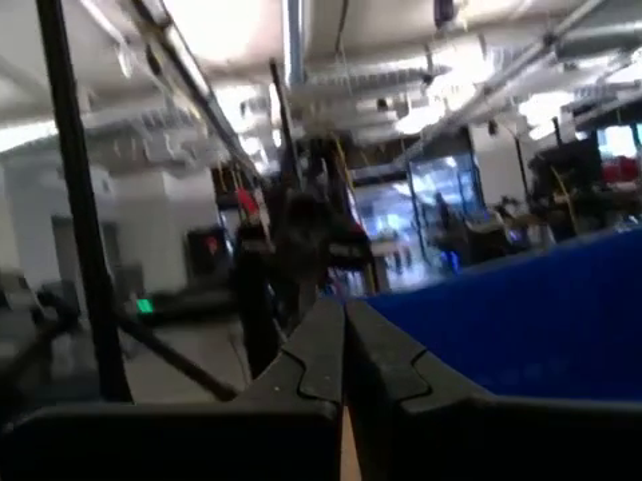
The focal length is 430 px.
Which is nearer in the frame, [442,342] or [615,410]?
[615,410]

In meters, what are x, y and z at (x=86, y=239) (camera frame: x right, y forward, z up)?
(-0.411, 0.734, 0.001)

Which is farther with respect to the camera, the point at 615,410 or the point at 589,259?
the point at 589,259

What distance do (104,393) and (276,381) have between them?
812mm

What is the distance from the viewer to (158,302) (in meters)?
1.15

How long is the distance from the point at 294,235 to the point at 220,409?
564mm

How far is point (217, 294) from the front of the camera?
1.21m

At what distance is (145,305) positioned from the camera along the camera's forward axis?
3.718 feet

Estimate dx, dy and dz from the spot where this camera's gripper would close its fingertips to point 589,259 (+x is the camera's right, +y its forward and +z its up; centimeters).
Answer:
(24.1, 30.2, 0.1)

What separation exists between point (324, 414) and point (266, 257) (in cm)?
59.3

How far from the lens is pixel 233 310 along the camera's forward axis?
1197 millimetres

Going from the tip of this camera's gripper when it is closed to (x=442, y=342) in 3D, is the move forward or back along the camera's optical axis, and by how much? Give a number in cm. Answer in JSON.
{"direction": "forward", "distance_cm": 28.7}

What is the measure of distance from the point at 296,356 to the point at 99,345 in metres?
0.79

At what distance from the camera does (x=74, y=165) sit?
2.416 feet

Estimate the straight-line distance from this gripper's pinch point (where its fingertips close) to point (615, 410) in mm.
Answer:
75

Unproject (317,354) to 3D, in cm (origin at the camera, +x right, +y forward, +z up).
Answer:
(-0.1, 7.3, -1.9)

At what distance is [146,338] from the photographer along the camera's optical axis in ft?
2.53

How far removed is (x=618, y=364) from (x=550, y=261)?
0.11 metres

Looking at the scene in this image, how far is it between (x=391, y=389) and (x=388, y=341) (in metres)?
0.01

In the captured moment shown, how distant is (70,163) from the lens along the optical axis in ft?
2.42

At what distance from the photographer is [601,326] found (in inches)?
16.21

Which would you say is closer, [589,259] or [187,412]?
[187,412]

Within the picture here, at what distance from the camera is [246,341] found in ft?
3.86

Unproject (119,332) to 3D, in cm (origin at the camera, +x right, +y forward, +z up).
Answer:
(-36.7, 76.7, -16.7)
